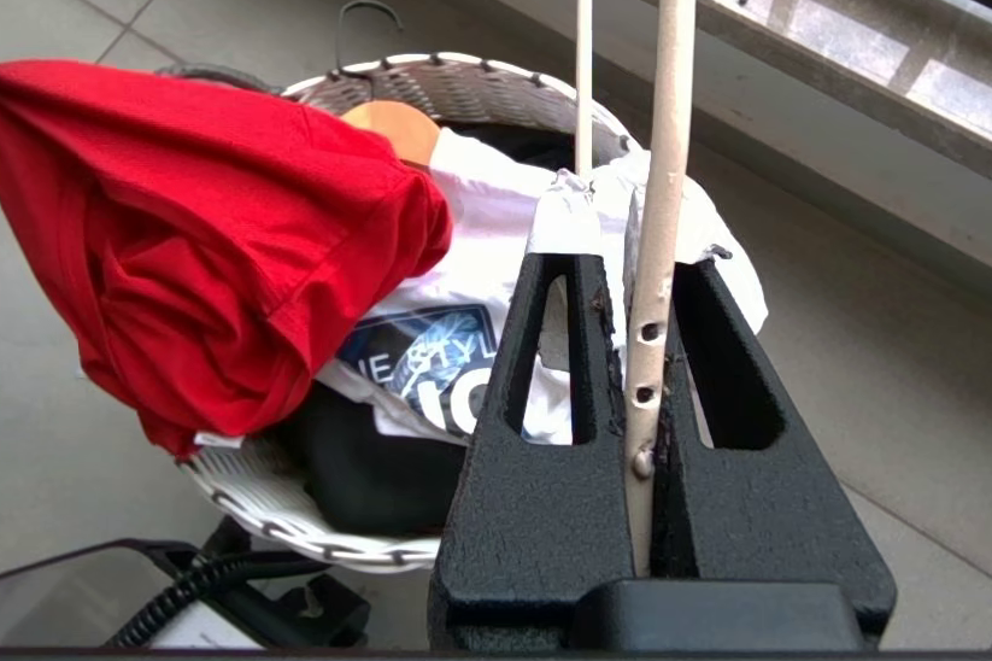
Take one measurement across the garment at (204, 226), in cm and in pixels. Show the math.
Real size: about 21.2 cm
Opposite edges: (36, 62), (333, 351)
Size in pixels = sqrt((333 - 36)^2 + (351 - 62)^2) = 414 px
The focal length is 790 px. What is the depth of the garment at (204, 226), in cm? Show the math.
Distance from the camera = focal length * real size / size in pixels = 790 * 21.2 / 414 = 40.5 cm
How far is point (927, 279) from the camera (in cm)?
79.1
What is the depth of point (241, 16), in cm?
99.3
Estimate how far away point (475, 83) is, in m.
0.567
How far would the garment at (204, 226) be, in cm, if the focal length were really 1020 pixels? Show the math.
Distance from the camera = focal length * real size / size in pixels = 1020 * 21.2 / 414 = 52.2 cm
